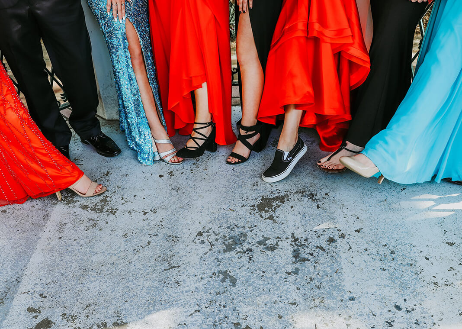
Question: How far does the camera sit from the black slip-on sneaker at (284,162)?
1) 3.1 feet
2) 5.4 feet
3) 9.4 feet
Answer: 2

Question: Depth estimate for the silver strappy sandal at (168,152), please.
1) 10.7 feet
2) 5.9 feet
3) 35.2 feet
4) 19.4 feet
Answer: 2

Question: Give the depth of the nude pointed pump at (360,168) relative to the camera.
1) 4.8 feet
2) 2.5 feet
3) 1.3 feet
4) 9.4 feet
Answer: 1

Question: Please compute the straight-line distance between the nude pointed pump at (360,168) and the silver strappy sandal at (168,152).
1) 2.6 feet
2) 1.8 feet
Answer: 1

Question: Quick one: how much further out is the spot at (130,31) than the spot at (62,254)?
1) 0.5 feet
2) 0.8 feet
Answer: 2

Question: how far past the spot at (453,42) is the black block heel sandal at (258,143), depth-wise
1) 1.5 feet
2) 4.7 feet
3) 2.6 feet
Answer: 1

Question: What's the depth to the spot at (287,221)?
1) 4.8 feet
2) 3.0 feet
3) 1.8 feet
Answer: 1

Question: If I drew a straight line from the black block heel sandal at (258,143) to the black slip-on sneaker at (284,162), how long would it be?
1) 0.7 feet
2) 1.2 feet
Answer: 1

